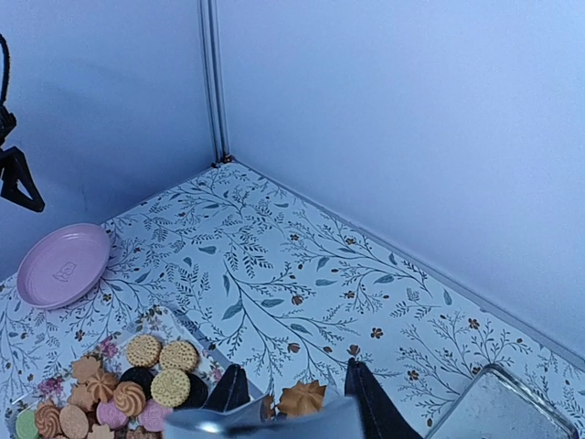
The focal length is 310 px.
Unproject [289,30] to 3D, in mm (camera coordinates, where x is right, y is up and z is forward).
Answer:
(-7, 313, 458)

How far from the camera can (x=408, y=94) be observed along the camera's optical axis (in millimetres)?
376

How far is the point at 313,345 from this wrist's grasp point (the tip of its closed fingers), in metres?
0.29

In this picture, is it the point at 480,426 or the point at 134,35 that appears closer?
the point at 480,426

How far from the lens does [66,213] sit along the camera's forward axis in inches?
21.33

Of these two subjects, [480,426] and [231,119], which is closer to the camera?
[480,426]

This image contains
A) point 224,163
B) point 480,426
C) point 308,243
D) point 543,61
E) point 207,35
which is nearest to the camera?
point 543,61

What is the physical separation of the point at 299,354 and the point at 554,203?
0.37 meters

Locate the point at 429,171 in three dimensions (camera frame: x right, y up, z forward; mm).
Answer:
(190, 65, 407)

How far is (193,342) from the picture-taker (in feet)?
1.14

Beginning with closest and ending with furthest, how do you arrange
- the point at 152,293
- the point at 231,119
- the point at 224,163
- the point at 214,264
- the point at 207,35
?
the point at 152,293
the point at 214,264
the point at 207,35
the point at 231,119
the point at 224,163

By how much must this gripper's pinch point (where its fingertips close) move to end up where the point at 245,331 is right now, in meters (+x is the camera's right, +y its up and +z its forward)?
(-0.063, -0.093, 0.284)

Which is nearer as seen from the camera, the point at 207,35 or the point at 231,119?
the point at 207,35

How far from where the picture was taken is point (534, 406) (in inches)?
10.21

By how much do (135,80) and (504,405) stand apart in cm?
80.9

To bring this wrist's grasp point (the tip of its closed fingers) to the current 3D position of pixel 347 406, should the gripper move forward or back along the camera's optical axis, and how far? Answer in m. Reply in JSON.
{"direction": "back", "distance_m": 0.026}

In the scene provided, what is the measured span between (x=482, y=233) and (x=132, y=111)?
26.31 inches

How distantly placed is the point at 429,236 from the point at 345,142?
0.658ft

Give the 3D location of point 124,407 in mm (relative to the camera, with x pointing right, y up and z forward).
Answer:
(-183, -205, 260)

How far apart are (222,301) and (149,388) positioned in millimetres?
159

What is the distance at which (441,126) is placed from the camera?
0.36 meters

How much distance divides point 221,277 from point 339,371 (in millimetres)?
218

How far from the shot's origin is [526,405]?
0.26m

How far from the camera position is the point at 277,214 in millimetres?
565

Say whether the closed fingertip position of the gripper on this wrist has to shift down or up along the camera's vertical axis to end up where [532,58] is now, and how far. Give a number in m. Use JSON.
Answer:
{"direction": "up", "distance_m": 0.225}

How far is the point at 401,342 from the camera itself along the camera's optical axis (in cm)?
36.0

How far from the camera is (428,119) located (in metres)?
0.37
